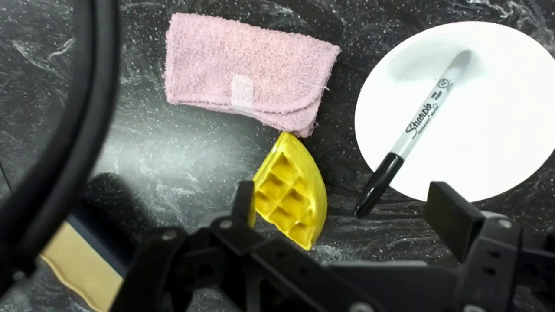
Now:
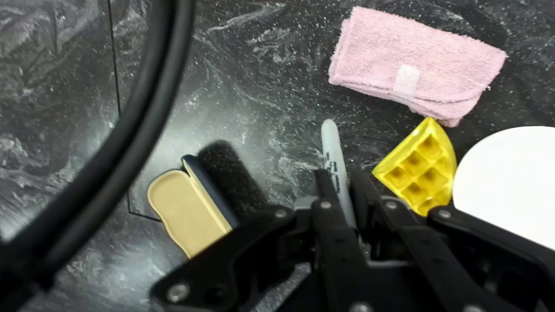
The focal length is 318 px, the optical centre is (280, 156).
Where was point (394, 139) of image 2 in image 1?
[258, 155]
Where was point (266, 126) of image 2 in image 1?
[134, 153]
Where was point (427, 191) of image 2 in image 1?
[294, 215]
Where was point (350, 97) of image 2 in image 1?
[205, 113]
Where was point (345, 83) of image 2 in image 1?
[183, 103]
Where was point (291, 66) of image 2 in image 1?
[138, 86]
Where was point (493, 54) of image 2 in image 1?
[320, 52]
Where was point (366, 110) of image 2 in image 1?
[223, 126]
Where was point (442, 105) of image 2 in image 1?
[283, 117]
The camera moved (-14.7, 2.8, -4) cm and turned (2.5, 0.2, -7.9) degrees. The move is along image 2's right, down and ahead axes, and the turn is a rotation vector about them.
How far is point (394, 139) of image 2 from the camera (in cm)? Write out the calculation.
Same point in image 1: (258, 155)
Lens distortion: small
Corrected for the turn = (258, 155) rotated by (-2.5, -0.2, 7.9) degrees = (256, 166)
Shift in x = 256 - 394 = -138 px
Pixels from centre = 256 - 280 = -24 px
Depth = (focal length · move right - pixels from centre · move ahead) / shift = (318 · (-14.7) - (-24) · (-4)) / (-138) = (-4674.6 - 96) / (-138) = -4770.6 / (-138) = 34.6 cm
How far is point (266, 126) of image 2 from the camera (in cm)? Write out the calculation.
Same point in image 1: (134, 153)
Lens distortion: small
Corrected for the turn = (134, 153) rotated by (-2.5, -0.2, 7.9) degrees = (134, 147)
Shift in x = 134 - 266 = -132 px
Pixels from centre = 134 - 280 = -146 px
Depth = (focal length · move right - pixels from centre · move ahead) / shift = (318 · (-14.7) - (-146) · (-4)) / (-132) = (-4674.6 - 584) / (-132) = -5258.6 / (-132) = 39.8 cm
